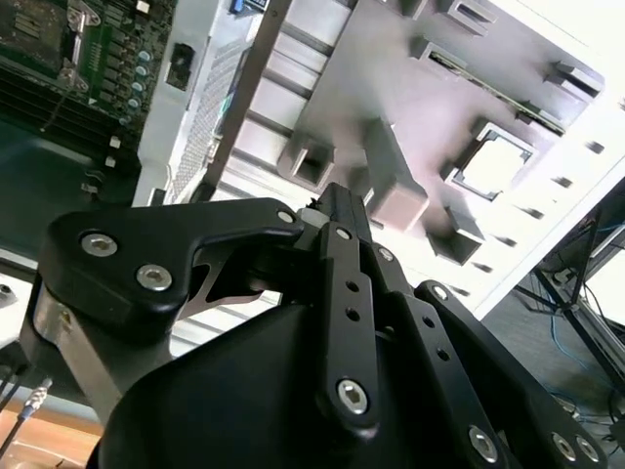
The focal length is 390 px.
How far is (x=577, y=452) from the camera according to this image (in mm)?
76

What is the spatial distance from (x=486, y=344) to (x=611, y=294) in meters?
1.604

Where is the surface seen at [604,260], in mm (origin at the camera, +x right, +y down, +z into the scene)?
(965, 91, 1256)

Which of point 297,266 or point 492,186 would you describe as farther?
point 492,186

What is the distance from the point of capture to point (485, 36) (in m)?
0.308

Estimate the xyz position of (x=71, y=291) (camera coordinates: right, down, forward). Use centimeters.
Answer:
(-4.3, 1.1, 6.9)

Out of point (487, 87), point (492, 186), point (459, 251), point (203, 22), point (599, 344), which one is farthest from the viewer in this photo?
point (599, 344)

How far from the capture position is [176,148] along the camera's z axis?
0.198 m

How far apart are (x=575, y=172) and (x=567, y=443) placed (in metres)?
0.373

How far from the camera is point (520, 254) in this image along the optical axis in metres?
0.426

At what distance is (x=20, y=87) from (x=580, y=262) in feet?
4.399

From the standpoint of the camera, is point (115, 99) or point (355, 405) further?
point (115, 99)

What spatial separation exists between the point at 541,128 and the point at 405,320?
0.305m

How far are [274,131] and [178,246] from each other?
0.970 feet

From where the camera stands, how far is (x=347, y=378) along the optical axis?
0.217 ft

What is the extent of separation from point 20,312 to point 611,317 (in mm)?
1732

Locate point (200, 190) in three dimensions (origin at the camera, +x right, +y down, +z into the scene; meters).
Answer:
(-0.103, -0.040, 0.361)

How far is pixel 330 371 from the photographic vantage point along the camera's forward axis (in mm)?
66

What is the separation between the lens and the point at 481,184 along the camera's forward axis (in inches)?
14.17

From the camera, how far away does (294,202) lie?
1.318ft

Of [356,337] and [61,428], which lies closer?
[356,337]

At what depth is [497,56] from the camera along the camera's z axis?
1.032 ft

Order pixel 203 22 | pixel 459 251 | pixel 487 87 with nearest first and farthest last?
pixel 203 22 → pixel 487 87 → pixel 459 251
